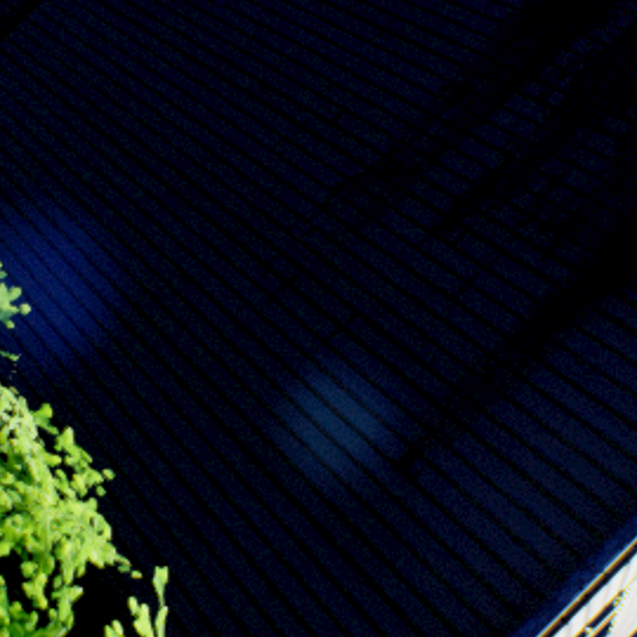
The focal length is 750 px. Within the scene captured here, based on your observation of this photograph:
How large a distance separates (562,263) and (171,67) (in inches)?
175

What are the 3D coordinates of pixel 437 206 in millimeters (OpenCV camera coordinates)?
(880, -845, 6086)

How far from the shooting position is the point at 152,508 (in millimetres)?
5515

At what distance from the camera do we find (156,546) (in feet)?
17.6

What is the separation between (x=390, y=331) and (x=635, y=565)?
219 centimetres

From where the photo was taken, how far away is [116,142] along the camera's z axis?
7.49 m

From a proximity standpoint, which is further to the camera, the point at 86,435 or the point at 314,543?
the point at 86,435

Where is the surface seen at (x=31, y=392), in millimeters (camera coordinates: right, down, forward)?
(-2529, 658, 6337)

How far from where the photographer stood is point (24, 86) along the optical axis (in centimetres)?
838

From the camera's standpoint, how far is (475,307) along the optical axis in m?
5.60

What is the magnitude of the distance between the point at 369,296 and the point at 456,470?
4.94 feet

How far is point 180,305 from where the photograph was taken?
6.33 meters

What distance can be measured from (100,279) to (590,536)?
4.44 m

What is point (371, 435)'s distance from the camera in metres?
5.34

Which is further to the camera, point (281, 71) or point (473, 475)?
point (281, 71)

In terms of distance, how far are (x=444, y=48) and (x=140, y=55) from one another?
3211 mm

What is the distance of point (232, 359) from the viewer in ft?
19.5

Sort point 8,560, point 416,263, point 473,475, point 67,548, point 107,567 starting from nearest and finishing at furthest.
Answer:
point 67,548
point 8,560
point 473,475
point 107,567
point 416,263

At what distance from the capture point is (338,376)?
5.63 m

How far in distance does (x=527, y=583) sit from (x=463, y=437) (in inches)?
39.0

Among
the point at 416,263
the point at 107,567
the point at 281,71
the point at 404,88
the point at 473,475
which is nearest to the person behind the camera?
the point at 473,475

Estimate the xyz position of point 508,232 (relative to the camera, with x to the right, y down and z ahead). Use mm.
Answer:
(1342, -607, 5812)

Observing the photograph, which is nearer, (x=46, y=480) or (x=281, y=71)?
(x=46, y=480)
